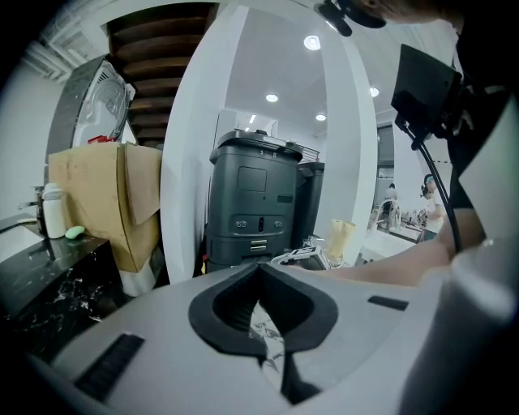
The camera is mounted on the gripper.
(1) How much distance lies between the grey machine at x=255, y=203 and the white pillar at x=182, y=162, point to point? Tell me briefly.
Solution: Around 40.3 cm, point to point.
(2) Please check if the grey machine at x=255, y=203's width goes beyond 30 cm.
Solution: Yes.
(3) Please compare the grey machine at x=255, y=203 and the white pillar at x=182, y=162 and say which is nearer to the camera. Answer in a sentence.
Solution: That would be the white pillar.
